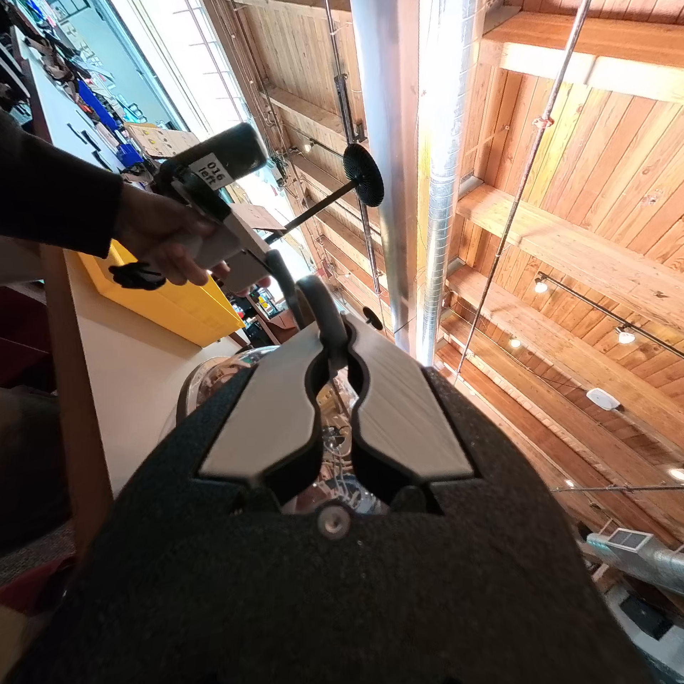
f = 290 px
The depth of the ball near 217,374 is 12.5 in.
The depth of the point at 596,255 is 94.8 in.
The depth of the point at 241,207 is 60.8 in.
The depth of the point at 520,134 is 97.2 in.
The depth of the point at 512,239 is 107.8 in.
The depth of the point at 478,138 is 109.1 in.
